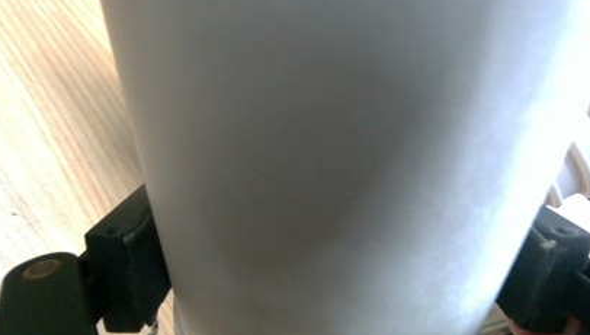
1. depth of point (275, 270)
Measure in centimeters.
I'd estimate 5.3cm.
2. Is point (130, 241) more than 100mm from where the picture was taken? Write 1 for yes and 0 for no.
0
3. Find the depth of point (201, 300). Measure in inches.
It's about 2.4in away.
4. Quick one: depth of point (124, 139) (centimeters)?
Somewhere near 18.7cm.
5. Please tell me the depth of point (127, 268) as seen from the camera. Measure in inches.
Roughly 2.4in.
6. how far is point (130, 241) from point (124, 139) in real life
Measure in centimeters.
roughly 14.7cm
